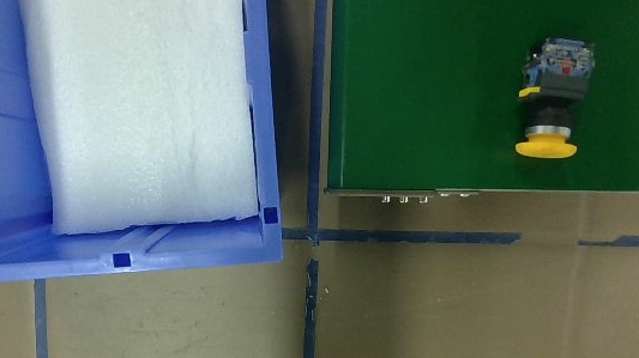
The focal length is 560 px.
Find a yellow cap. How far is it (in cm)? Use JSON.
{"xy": [542, 145], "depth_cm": 39.6}
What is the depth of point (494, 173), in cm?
41.3
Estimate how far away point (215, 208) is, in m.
0.445
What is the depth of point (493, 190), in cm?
41.7
